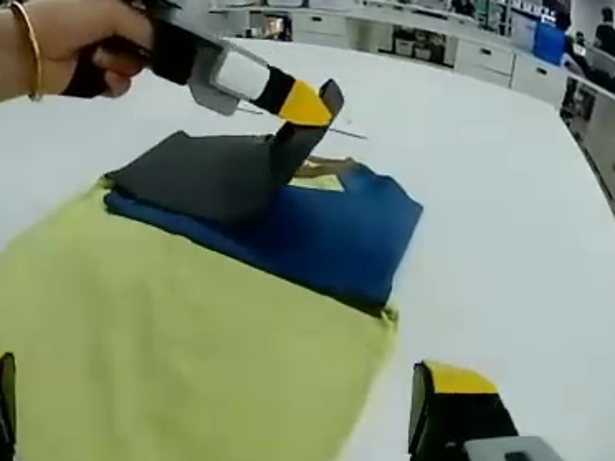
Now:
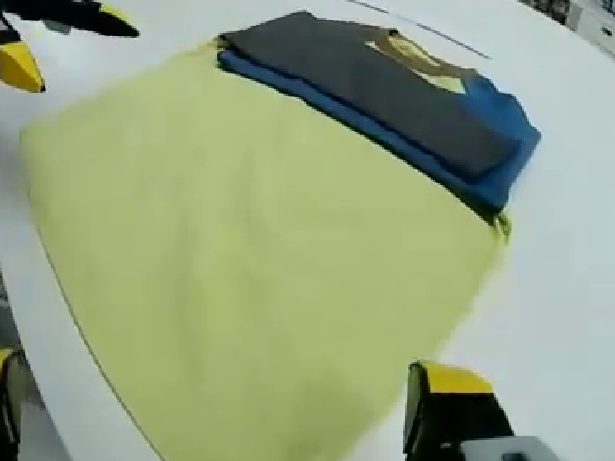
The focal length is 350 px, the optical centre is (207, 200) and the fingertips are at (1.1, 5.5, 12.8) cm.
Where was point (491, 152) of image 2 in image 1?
[372, 246]
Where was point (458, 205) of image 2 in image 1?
[342, 309]
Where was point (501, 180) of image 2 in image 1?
[384, 271]
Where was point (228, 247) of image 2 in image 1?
[142, 396]
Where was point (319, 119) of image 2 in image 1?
[204, 255]
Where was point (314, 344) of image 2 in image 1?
out of view
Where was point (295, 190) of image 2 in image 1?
[189, 334]
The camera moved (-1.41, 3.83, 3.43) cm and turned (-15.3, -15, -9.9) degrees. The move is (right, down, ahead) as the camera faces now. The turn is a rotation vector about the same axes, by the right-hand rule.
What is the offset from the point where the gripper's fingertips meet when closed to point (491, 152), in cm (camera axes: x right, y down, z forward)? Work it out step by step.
In image 1: (372, 246)
Lens distortion: too large to triangulate
Depth ≈ 20.5 cm
Right of the camera ≈ 22.3 cm
Down from the camera ≈ -3.8 cm
Offset = (right, down, depth) - fingertips = (22.3, -3.8, 20.5) - (1.1, 5.5, 12.8) = (21.2, -9.3, 7.7) cm
Between the fingers? no
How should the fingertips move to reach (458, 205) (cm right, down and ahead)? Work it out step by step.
In image 1: (342, 309)
Lens distortion: too large to triangulate
Depth ≈ 18.9 cm
Right of the camera ≈ 16.7 cm
Down from the camera ≈ 0.3 cm
Offset = (right, down, depth) - fingertips = (16.7, 0.3, 18.9) - (1.1, 5.5, 12.8) = (15.6, -5.2, 6.1) cm
Between the fingers? no
